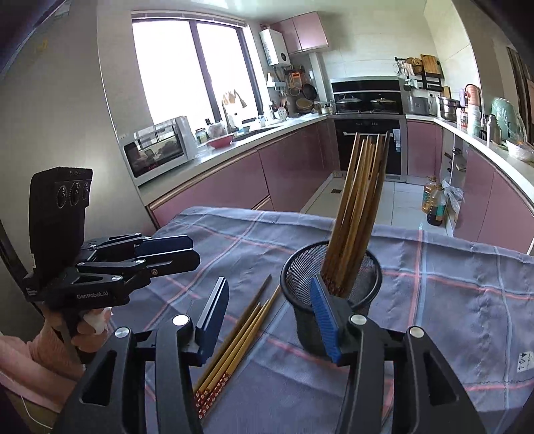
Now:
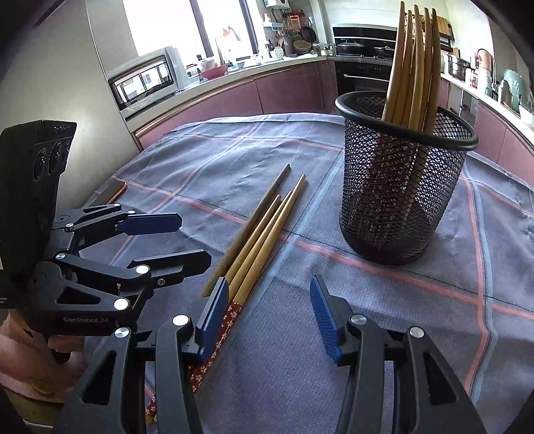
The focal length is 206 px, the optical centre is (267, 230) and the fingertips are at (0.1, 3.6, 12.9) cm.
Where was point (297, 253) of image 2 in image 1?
[267, 345]
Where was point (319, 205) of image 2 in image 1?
[285, 312]
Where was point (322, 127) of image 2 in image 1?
[302, 232]
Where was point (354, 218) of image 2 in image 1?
[306, 324]
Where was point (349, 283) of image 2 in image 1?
[295, 365]
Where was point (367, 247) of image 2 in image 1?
[311, 346]
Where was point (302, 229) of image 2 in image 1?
[271, 330]
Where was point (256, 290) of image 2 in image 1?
[239, 367]
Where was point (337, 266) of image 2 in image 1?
[289, 355]
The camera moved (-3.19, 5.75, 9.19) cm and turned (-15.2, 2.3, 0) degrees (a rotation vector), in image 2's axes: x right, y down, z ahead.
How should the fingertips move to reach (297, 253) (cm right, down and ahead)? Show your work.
In image 1: (267, 345)
Lens distortion: noticeable, but triangulation still works here
Corrected for the turn = (267, 345) rotated by (15.2, -2.3, 0) degrees = (259, 281)
Shift in x = 259 − 297 = -38 px
Pixels from centre = 259 − 267 = -8 px
Depth = (focal length × move right − pixels from centre × move ahead) ÷ shift = (206 × (-3.19) − (-8) × 9.19) ÷ (-38) = (-657.14 − (-73.52)) ÷ (-38) = -583.62 ÷ (-38) = 15.4 cm
Right of the camera = (x − centre x) × depth ÷ focal length = (297 − 267) × 15.4 ÷ 206 = 2.2 cm
Down from the camera = (y − centre y) × depth ÷ focal length = (253 − 230) × 15.4 ÷ 206 = 1.7 cm
From the fingertips = (right, down, depth) − fingertips = (2.2, 1.7, 15.4) − (0.1, 3.6, 12.9) = (2.1, -1.9, 2.5) cm
Is that point where the fingertips would close? no
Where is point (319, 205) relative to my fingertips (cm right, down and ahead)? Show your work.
In image 1: (285, 312)
Lens distortion: too large to triangulate
Depth by eye ≈ 17.6 cm
Right of the camera ≈ 4.6 cm
Down from the camera ≈ -2.2 cm
From the fingertips = (right, down, depth) − fingertips = (4.6, -2.2, 17.6) − (0.1, 3.6, 12.9) = (4.5, -5.8, 4.7) cm
Is that point where the fingertips would close? no
